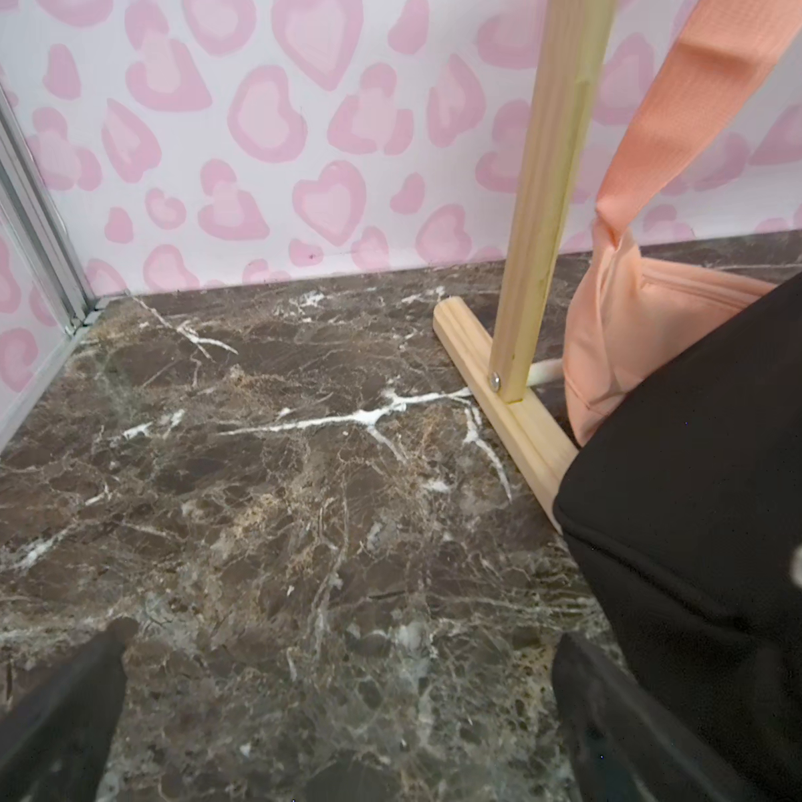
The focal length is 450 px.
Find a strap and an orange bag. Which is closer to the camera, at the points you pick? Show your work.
Strap: at (730, 45), depth ≈ 14.7 cm
Orange bag: at (645, 307), depth ≈ 21.7 cm
Compare the depths: 14.7 < 21.7
Closer: strap
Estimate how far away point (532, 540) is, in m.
0.224
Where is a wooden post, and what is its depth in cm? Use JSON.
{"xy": [525, 257], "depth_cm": 22.4}
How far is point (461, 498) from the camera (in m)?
0.246
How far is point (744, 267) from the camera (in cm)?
38.5
